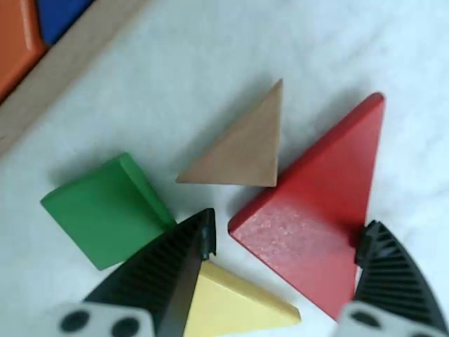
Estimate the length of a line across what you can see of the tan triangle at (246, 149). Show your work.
True size ≈ 2.3 cm
Edges: (227, 128), (276, 181)
Apparent size = sqrt((276 - 227)^2 + (181 - 128)^2) = 72 px
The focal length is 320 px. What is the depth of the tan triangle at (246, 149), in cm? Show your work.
Depth = focal length * true size / apparent size = 320 * 2.3 / 72 = 10.2 cm
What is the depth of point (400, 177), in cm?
11.0
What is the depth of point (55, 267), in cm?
12.9
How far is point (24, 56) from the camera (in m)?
0.089
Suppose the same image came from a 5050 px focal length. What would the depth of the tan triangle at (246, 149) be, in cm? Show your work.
Depth = focal length * true size / apparent size = 5050 * 2.3 / 72 = 161.3 cm
